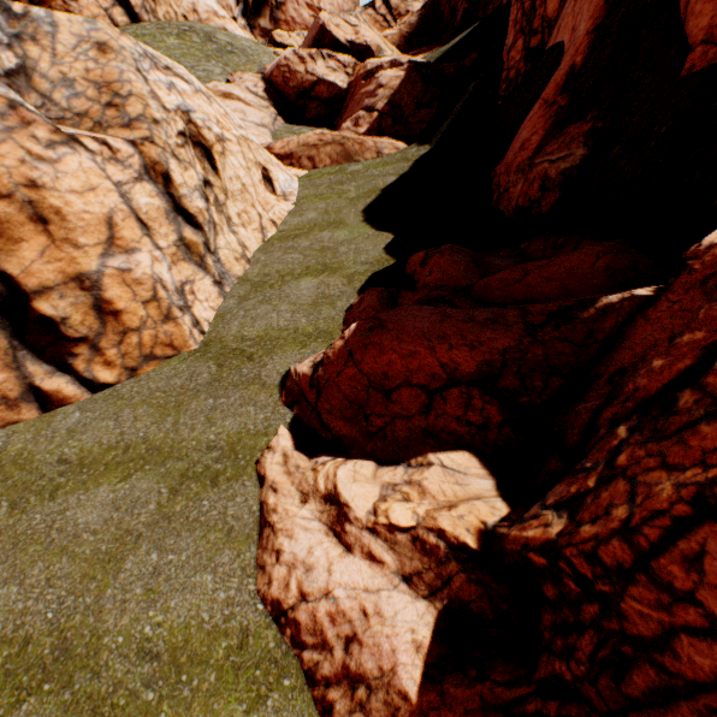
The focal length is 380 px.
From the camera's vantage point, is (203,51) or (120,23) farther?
(120,23)

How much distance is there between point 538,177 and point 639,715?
34.2 ft

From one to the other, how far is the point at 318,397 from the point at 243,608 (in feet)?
11.4

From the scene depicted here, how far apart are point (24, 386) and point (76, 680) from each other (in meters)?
5.98

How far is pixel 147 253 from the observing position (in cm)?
918

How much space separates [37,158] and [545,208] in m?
11.8

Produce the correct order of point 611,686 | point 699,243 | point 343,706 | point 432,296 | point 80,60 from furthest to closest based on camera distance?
point 80,60 > point 432,296 > point 699,243 > point 343,706 > point 611,686

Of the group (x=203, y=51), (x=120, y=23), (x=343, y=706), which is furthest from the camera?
(x=120, y=23)

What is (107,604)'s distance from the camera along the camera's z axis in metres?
5.47

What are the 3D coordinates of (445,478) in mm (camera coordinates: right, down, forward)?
(1313, 1788, 5840)

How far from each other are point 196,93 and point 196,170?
3.23 metres

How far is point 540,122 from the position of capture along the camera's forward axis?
10.4 m

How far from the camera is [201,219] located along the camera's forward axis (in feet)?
34.3

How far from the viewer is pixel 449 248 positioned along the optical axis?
979cm

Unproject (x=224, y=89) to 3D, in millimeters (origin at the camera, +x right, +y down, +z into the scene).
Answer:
(-8832, -17765, 24852)

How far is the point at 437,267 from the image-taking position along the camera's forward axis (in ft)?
31.1

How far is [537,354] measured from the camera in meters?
6.03

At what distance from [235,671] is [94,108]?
12.3 m

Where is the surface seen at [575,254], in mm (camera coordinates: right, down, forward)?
(4272, -2056, 7520)

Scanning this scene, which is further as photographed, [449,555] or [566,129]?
[566,129]

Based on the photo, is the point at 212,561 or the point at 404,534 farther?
the point at 212,561

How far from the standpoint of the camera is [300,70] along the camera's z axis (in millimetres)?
25897

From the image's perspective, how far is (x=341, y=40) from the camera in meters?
27.4
